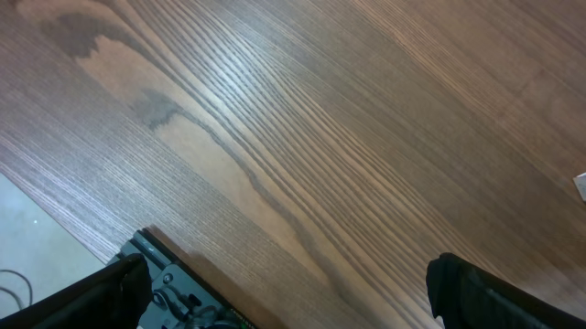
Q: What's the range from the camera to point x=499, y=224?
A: 13.6 inches.
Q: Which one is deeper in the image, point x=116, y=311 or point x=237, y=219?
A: Point x=237, y=219.
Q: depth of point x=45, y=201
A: I'd say 12.9 inches.
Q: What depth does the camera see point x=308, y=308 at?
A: I'd estimate 13.0 inches.
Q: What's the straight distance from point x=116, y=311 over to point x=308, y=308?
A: Close to 11.1 inches.
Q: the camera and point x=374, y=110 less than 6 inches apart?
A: No.
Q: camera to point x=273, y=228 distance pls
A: 13.2 inches, roughly.
